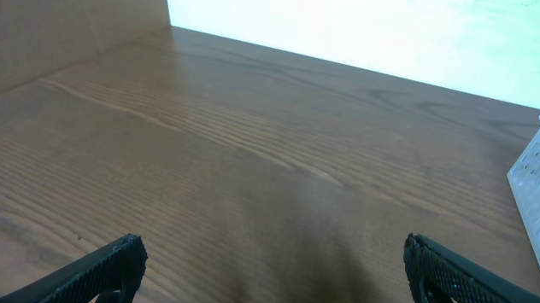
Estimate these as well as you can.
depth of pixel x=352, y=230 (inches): 10.9
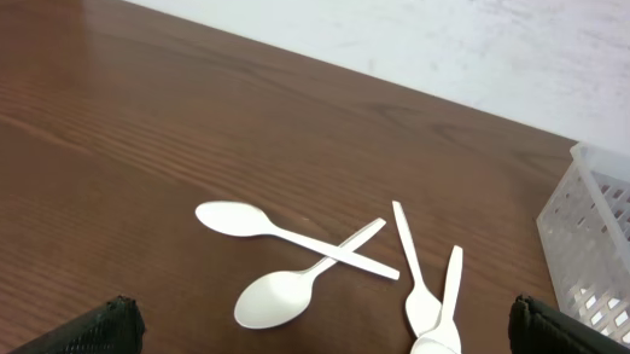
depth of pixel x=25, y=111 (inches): 14.8
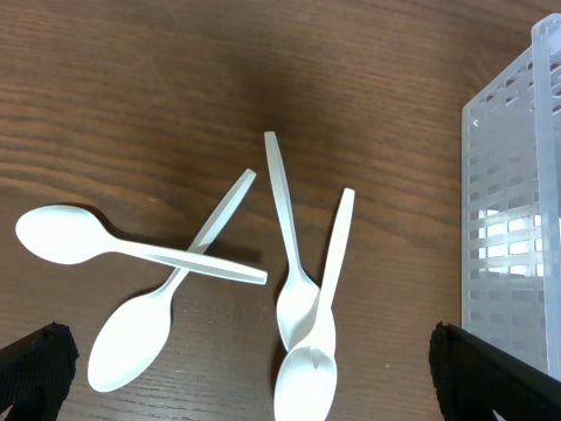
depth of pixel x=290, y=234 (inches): 10.4
